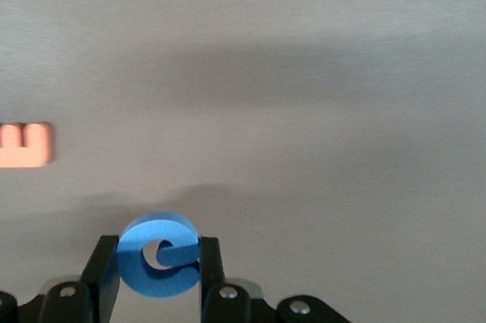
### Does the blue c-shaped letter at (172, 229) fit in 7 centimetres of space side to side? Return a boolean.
True

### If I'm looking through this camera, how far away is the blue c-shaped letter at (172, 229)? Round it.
15 centimetres

